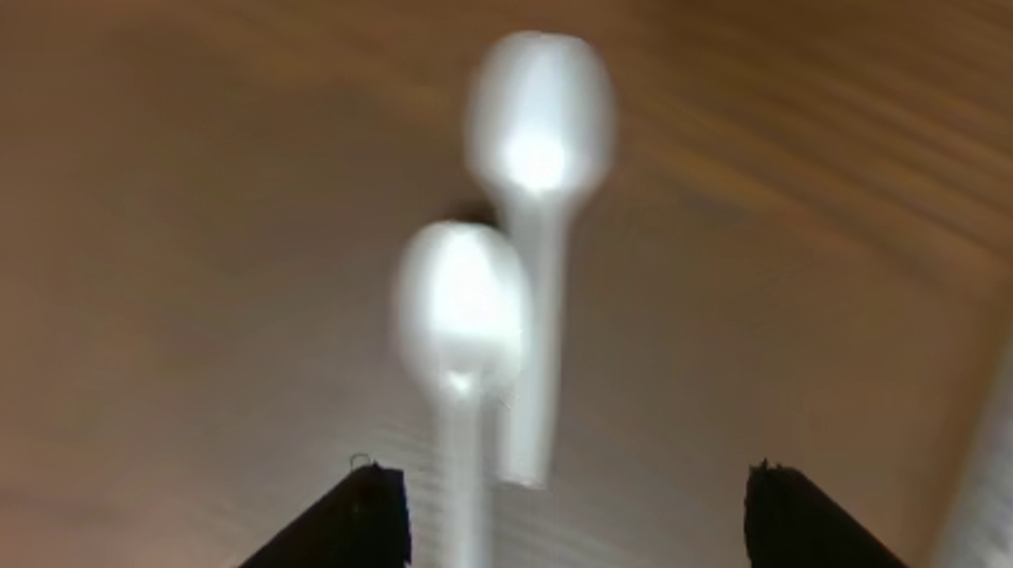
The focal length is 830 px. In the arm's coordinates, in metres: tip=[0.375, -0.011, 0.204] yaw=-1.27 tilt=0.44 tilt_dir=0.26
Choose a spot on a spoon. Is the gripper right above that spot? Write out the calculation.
Spoon: at (542, 100)
Where the gripper would land: (554, 298)
Offset right in the picture ~ -0.005 m
Offset up in the picture ~ 0.074 m
Picture right, in the arm's axes = (cos(yaw), sin(yaw)) = (cos(-1.27), sin(-1.27)) = (0.296, -0.955)
Picture up, in the arm's axes = (-sin(yaw), cos(yaw)) = (0.955, 0.296)
Move = offset right * picture right + offset up * picture up = -0.005 * (0.296, -0.955) + 0.074 * (0.955, 0.296) = (0.069, 0.027) m
Target = tip + move = (0.375, -0.011) + (0.069, 0.027) = (0.444, 0.016) m
Distance to move = sqrt(0.069**2 + 0.027**2) = 0.074 m
Lined up (within 0.02 m)? 0.074 >= 0.02, so no
